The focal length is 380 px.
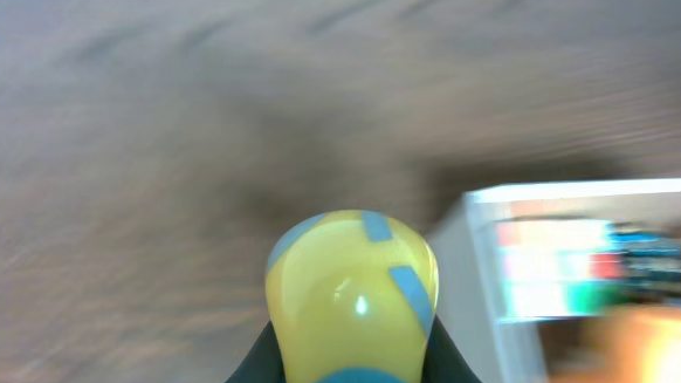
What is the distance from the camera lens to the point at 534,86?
342 millimetres

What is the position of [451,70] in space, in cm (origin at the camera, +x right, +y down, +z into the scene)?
(10.1, -11.0, 34.3)

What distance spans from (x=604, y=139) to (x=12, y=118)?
488 millimetres

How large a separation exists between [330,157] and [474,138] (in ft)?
0.401

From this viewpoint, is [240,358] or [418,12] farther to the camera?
[418,12]

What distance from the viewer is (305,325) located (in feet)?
0.219

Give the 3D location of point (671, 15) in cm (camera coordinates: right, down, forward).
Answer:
(34.8, -18.5, 38.9)

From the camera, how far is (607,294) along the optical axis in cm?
21.3

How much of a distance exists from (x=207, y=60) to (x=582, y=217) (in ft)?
1.019

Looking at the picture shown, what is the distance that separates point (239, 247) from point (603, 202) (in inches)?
8.98

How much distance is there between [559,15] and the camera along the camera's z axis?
0.378 metres

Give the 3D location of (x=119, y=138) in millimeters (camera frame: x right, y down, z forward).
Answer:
(-172, -41, 297)

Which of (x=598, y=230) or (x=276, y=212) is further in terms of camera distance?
(x=276, y=212)

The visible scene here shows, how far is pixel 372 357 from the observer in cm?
6.4

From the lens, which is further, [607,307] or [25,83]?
[25,83]

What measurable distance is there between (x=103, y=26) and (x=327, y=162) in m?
0.241

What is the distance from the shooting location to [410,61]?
0.344 meters

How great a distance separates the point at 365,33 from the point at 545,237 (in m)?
0.241

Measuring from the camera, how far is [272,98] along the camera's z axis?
32.0 cm

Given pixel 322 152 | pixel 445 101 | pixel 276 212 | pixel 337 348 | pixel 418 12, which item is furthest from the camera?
pixel 418 12

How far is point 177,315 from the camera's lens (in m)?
0.250

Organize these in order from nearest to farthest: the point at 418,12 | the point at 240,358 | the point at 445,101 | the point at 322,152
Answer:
the point at 240,358
the point at 322,152
the point at 445,101
the point at 418,12

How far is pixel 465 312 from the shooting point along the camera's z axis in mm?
223
